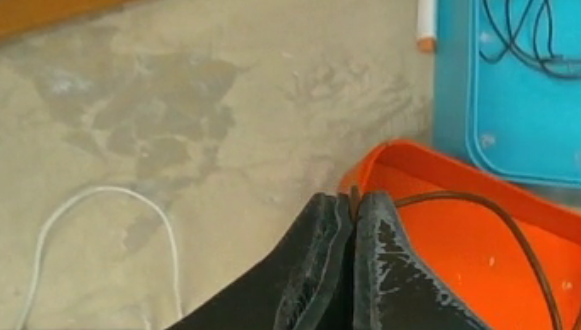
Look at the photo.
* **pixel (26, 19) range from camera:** 389 millimetres
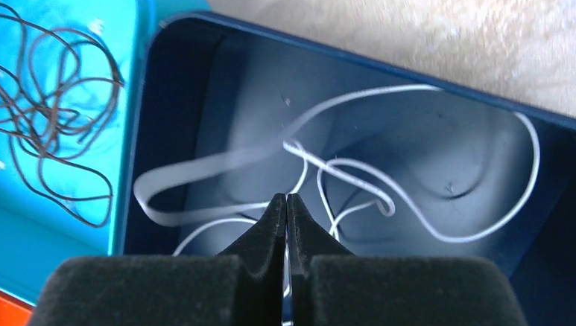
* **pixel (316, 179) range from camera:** 177 millimetres
